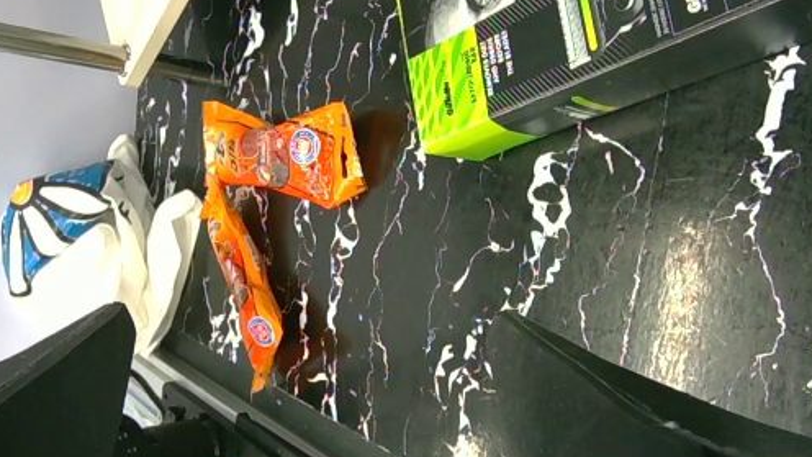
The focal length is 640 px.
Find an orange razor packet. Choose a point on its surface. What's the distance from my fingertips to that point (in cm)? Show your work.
Where the fingertips would meet: at (303, 326), depth ≈ 14.9 cm
Orange razor packet: at (236, 253), depth ≈ 52.8 cm
Forward = object depth - fingertip depth = 52.8 - 14.9 = 37.9 cm
Right of the fingertips ≈ -5.9 cm
Down from the fingertips ≈ -1.1 cm
Distance = sqrt(forward^2 + right^2 + down^2) = sqrt(37.9^2 + (-5.9)^2 + (-1.1)^2) = 38.4 cm
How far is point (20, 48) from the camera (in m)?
0.541
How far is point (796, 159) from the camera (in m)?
0.251
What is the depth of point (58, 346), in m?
0.114
